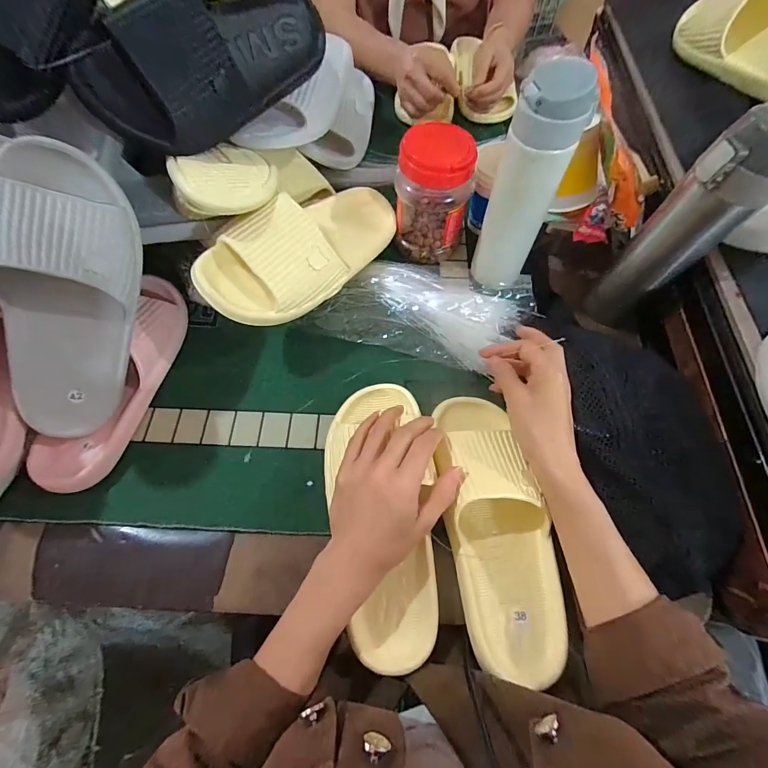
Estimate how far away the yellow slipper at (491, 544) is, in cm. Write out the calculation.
Edge pixels: (471, 398), (532, 689)
True size across the line of sight: about 26.9 cm
Size in the image = sqrt((532 - 471)^2 + (689 - 398)^2) = 297 px
Focal length: about 370 px
Distance from the camera = focal length * true size / size in the image = 370 * 26.9 / 297 = 33.5 cm
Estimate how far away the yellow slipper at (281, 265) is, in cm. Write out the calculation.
Edge pixels: (206, 304), (384, 197)
True size across the line of sight: about 23.7 cm
Size in the image = sqrt((384 - 206)^2 + (304 - 197)^2) = 208 px
Distance from the camera = focal length * true size / size in the image = 370 * 23.7 / 208 = 42.2 cm
